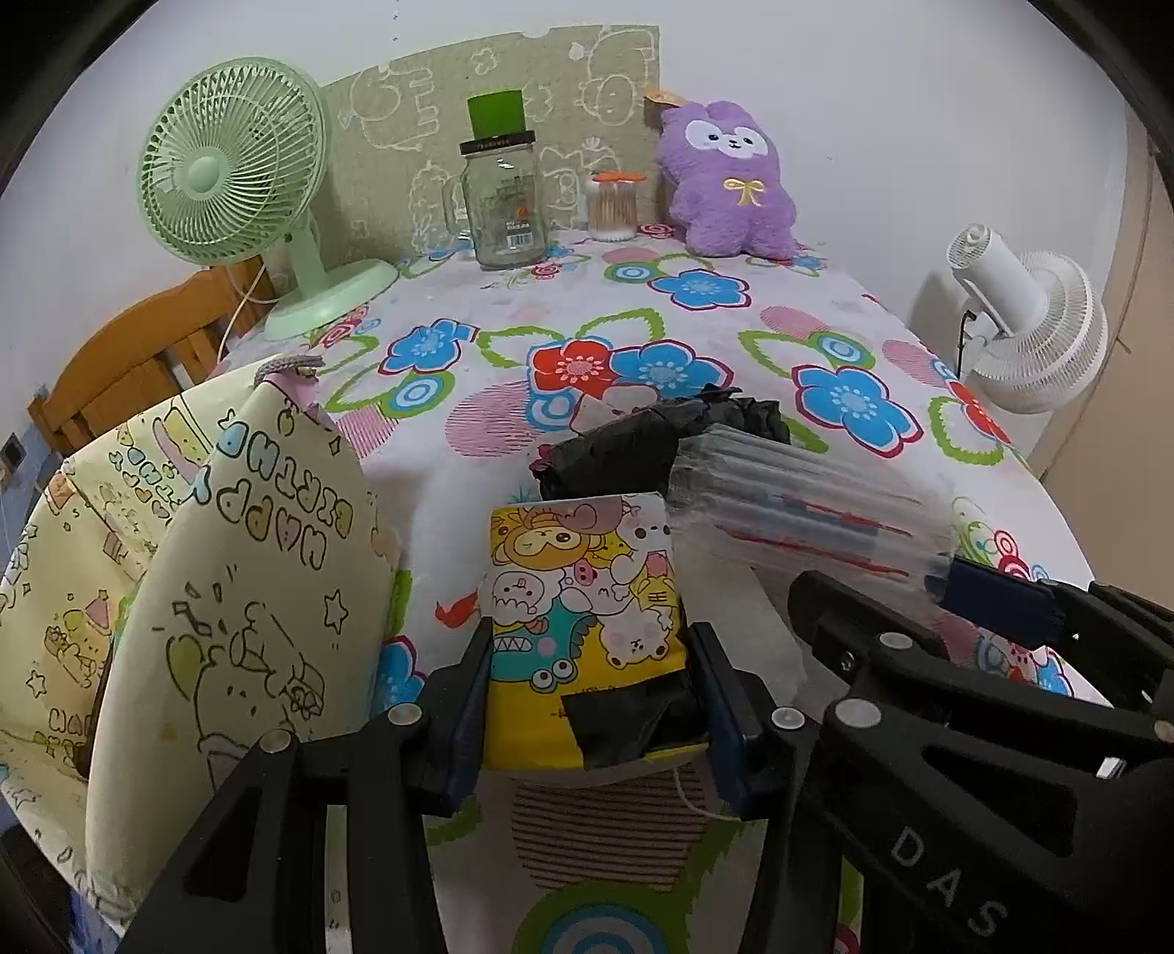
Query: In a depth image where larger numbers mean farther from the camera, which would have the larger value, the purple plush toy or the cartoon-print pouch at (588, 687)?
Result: the purple plush toy
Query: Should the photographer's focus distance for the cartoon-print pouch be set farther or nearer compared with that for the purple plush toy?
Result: nearer
